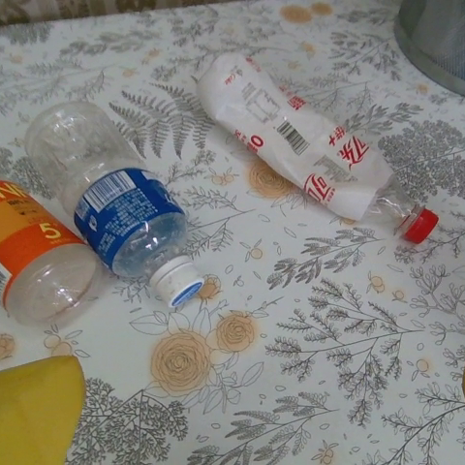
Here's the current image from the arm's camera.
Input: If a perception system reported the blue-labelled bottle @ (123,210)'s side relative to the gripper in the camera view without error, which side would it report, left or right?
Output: Left
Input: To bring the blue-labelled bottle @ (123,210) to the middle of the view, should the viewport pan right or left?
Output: Left
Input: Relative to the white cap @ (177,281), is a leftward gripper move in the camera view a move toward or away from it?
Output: Toward
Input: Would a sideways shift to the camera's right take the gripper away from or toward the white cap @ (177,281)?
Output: Away from
